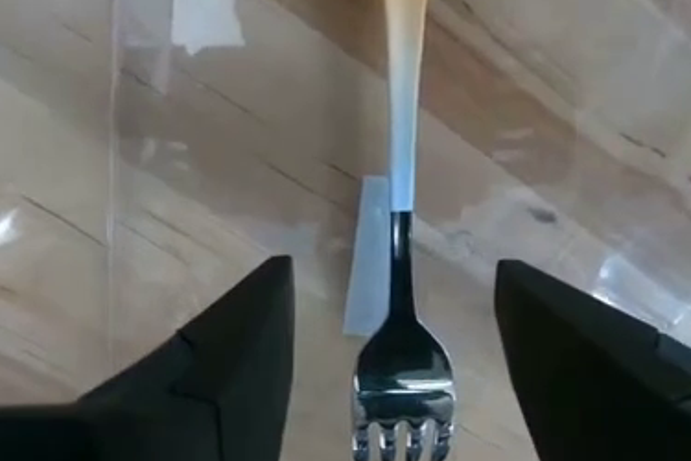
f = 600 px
Am I, at my fingertips, closer than 0.03 m to the fork near <398, 179>? Answer in JSON.
Answer: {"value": true}
